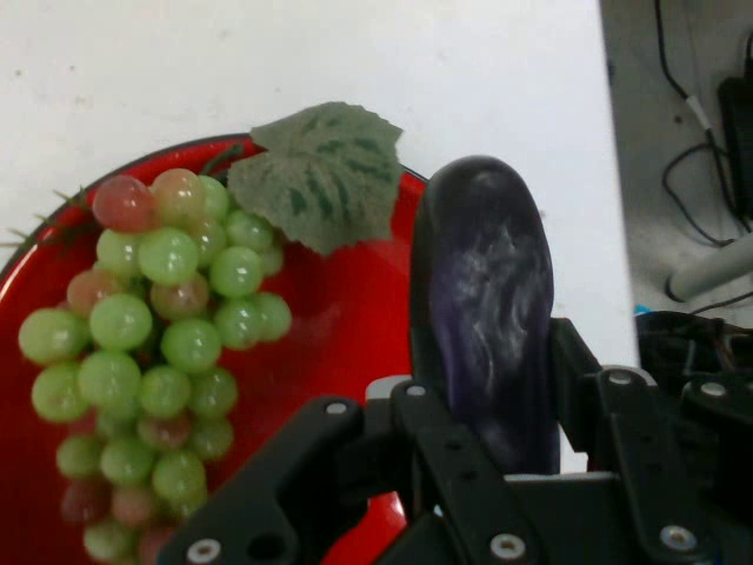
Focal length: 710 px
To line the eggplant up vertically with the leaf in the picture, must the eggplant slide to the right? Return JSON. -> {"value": "no"}
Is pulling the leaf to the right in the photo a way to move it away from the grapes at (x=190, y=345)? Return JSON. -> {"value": "yes"}
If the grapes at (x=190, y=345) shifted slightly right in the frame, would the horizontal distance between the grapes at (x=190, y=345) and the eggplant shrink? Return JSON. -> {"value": "yes"}
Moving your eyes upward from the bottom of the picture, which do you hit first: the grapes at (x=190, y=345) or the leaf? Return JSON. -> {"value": "the grapes"}
